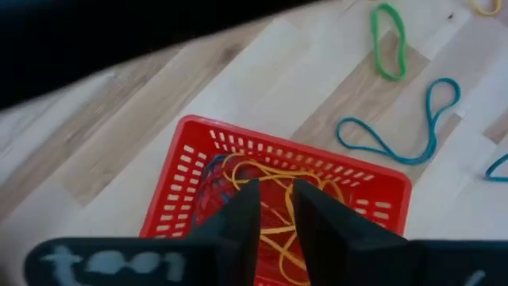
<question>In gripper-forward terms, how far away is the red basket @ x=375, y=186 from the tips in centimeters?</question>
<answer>About 6.1 centimetres.</answer>
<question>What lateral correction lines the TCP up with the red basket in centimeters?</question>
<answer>Right by 7.2 centimetres.</answer>
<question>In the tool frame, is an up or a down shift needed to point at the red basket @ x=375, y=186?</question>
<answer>Down.</answer>
